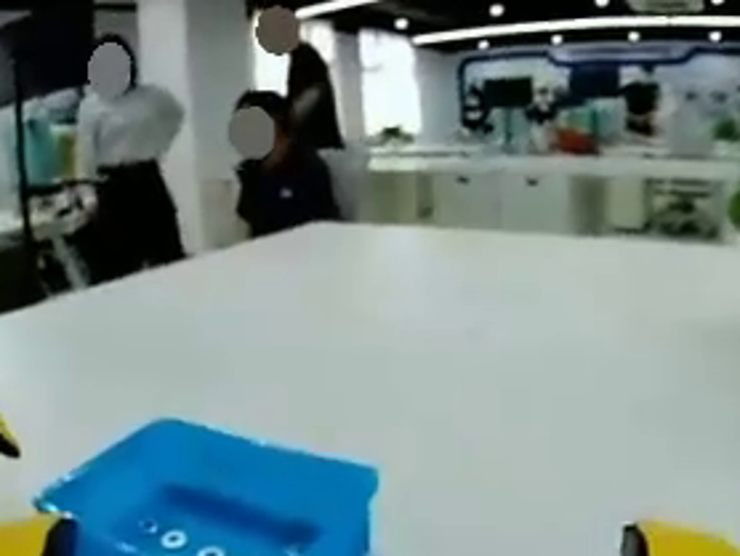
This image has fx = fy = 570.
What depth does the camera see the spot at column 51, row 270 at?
2.350 m

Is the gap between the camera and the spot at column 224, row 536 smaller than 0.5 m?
yes

